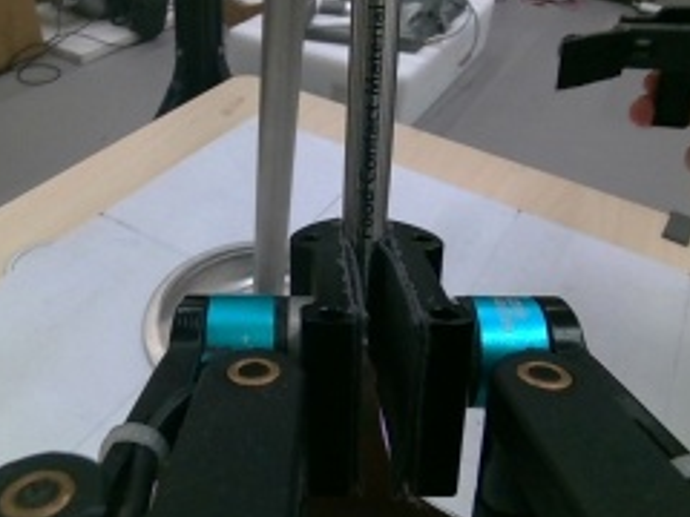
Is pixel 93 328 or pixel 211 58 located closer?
pixel 93 328

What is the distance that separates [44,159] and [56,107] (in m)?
0.294

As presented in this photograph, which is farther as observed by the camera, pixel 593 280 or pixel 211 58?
pixel 211 58

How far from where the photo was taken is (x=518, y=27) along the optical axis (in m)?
2.852

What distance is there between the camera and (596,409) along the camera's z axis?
0.211ft

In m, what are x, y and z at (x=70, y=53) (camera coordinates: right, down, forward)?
(-0.962, -0.720, 2.099)

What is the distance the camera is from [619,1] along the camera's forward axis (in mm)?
3277

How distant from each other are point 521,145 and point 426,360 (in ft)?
6.691

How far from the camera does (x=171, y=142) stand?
0.559 meters

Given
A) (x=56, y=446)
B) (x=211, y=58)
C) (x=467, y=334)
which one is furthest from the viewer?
(x=211, y=58)

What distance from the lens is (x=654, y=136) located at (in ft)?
7.015

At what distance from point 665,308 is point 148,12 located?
7.359 ft

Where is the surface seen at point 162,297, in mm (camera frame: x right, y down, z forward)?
(-114, 24, 383)

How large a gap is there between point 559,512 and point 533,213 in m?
0.505

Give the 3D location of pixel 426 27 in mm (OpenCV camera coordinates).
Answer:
(263, -756, 2043)

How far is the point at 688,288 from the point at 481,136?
1.640m

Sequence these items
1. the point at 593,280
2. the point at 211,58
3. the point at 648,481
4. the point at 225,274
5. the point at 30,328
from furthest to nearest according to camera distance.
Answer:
the point at 211,58 > the point at 593,280 > the point at 225,274 > the point at 30,328 > the point at 648,481

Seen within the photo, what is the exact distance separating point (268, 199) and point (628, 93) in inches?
96.44

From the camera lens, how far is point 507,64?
2507 millimetres

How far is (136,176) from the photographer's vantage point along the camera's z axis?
0.514 m

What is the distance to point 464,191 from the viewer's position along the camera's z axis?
0.520 metres

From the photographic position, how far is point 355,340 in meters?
0.077

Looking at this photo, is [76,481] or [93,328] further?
[93,328]
